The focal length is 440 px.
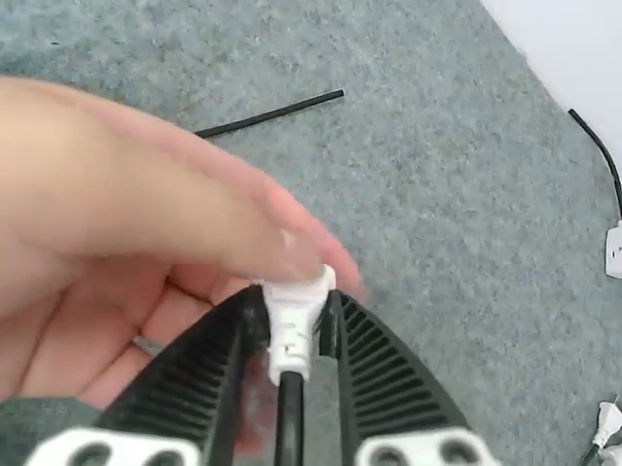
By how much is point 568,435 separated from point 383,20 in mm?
391

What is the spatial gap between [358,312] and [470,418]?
272 millimetres

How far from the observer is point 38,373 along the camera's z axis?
12.1cm

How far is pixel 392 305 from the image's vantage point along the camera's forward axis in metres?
0.334

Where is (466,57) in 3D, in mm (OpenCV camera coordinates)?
(138, -167, 418)

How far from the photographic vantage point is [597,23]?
0.396 m

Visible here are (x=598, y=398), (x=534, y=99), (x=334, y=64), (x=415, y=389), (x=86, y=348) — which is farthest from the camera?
(x=534, y=99)

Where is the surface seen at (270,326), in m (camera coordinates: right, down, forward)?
(-0.014, 0.027, 0.126)

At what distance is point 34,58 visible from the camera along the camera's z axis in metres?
0.276

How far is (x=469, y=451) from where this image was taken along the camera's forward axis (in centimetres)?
7.5

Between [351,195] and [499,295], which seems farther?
[499,295]

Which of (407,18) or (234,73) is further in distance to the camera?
(407,18)

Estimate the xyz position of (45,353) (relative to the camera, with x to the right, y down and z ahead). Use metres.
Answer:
(-0.076, 0.033, 0.121)

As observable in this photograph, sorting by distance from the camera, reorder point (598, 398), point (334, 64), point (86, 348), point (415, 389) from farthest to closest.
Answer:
point (598, 398), point (334, 64), point (86, 348), point (415, 389)

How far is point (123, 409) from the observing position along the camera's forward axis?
80 millimetres

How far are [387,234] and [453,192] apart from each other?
8.0 centimetres

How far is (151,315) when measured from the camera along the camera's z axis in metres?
0.144

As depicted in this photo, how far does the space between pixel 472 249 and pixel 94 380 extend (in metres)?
0.314

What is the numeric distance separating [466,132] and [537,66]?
0.133 meters

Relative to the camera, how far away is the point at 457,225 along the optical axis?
37.4cm

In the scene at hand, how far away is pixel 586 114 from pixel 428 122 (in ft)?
0.643

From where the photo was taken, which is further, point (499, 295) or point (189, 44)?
point (499, 295)

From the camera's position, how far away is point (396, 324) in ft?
1.088
